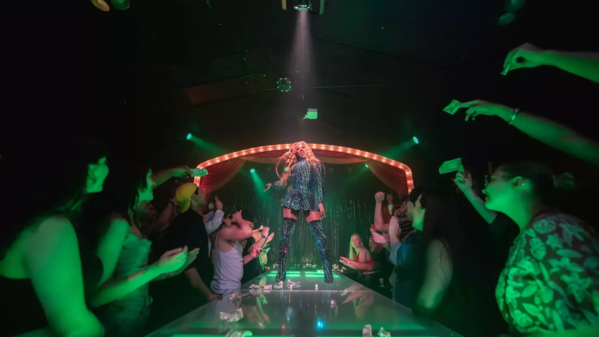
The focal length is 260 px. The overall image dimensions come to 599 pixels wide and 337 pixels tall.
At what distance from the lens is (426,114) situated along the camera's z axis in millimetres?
2891

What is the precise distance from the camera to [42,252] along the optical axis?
99cm

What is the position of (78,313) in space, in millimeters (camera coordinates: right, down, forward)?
(-906, 595, 1076)

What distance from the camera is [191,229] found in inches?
89.8

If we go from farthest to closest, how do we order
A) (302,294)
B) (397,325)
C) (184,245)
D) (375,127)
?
(375,127) → (302,294) → (184,245) → (397,325)

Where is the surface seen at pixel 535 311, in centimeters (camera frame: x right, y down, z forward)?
(94, 57, 104)

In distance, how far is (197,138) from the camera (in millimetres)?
3943

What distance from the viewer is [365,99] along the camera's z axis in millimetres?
3900

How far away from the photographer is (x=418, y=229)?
219cm

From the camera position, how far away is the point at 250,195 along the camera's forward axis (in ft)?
19.5

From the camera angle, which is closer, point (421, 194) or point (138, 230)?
point (138, 230)

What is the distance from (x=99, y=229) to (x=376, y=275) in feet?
9.63

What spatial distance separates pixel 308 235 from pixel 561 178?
19.8 ft

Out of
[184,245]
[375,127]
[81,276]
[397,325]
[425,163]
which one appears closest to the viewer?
[81,276]

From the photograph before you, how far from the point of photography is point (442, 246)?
67.7 inches

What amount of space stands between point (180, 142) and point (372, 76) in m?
2.65

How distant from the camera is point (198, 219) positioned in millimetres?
2402

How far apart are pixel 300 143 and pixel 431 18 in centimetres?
215

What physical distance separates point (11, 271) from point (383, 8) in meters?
3.20

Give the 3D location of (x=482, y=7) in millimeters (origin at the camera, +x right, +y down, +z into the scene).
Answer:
(1326, -1166, 1897)

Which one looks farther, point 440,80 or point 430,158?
point 430,158

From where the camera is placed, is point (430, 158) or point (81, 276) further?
point (430, 158)

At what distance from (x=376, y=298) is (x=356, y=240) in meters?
1.95
